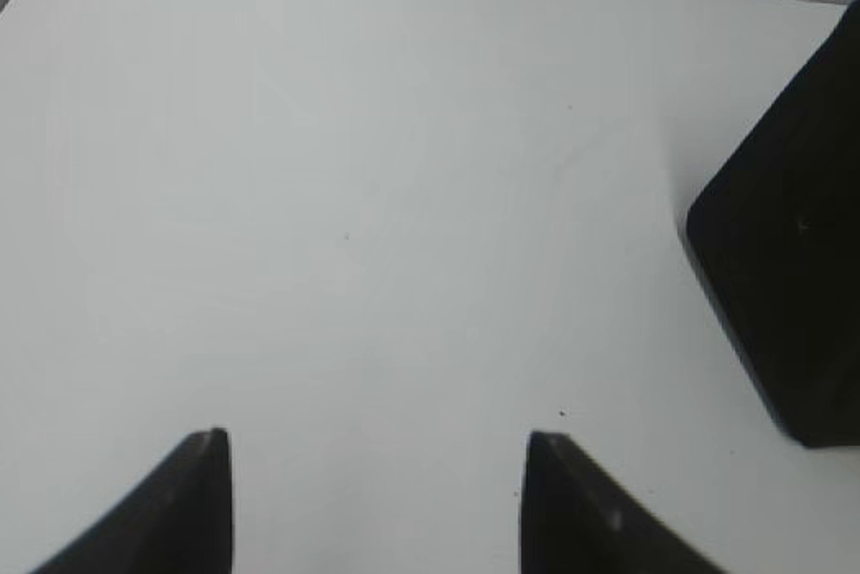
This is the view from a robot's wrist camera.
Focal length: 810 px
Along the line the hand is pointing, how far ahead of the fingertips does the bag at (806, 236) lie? 0.264 m in the pointing direction.
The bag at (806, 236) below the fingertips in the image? No.
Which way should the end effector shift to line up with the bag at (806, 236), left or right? I'd say right.
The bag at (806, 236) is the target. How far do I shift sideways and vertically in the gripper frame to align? You'd move 0.203 m right and 0.044 m down.
